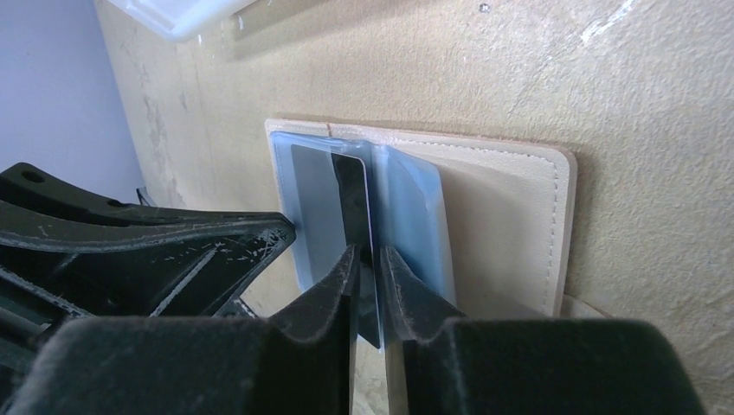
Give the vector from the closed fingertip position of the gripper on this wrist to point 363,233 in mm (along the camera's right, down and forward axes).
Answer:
(-3, -7, 4)

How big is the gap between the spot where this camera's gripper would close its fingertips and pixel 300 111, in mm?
78

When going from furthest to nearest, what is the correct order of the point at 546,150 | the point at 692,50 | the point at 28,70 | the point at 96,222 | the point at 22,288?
1. the point at 28,70
2. the point at 96,222
3. the point at 22,288
4. the point at 546,150
5. the point at 692,50

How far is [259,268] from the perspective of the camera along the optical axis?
18.4 cm

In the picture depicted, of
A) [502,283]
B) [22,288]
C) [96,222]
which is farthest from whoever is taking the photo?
[96,222]

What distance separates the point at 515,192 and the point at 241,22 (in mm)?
176

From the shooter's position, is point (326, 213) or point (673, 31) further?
point (326, 213)

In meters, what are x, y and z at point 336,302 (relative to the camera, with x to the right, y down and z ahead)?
(-0.009, 0.021, 0.088)

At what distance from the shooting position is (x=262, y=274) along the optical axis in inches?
11.45

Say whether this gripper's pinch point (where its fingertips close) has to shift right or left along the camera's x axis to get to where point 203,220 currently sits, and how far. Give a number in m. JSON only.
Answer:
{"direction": "left", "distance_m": 0.077}

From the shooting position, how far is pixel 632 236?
0.085 meters

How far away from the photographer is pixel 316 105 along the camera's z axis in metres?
0.168

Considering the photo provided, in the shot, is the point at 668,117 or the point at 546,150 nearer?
the point at 668,117

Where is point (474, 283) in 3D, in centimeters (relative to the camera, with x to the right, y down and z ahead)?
(3.4, 2.3, 12.6)

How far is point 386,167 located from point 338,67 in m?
0.047

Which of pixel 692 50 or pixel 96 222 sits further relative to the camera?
pixel 96 222

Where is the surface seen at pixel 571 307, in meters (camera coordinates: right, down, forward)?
(0.054, 0.025, 0.101)

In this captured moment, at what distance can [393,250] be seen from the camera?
0.440 feet

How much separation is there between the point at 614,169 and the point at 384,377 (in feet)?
0.494

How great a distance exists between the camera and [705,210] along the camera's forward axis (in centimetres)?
7.4

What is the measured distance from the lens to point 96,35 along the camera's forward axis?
560 millimetres

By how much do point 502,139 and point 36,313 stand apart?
17.6 cm

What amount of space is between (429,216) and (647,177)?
0.058m

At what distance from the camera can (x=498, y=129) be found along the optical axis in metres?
0.104

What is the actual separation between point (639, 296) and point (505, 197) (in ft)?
0.131

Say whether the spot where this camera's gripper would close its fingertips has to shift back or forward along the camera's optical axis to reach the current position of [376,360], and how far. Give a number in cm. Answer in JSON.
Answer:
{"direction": "forward", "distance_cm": 4.3}

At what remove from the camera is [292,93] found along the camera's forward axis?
0.181 m
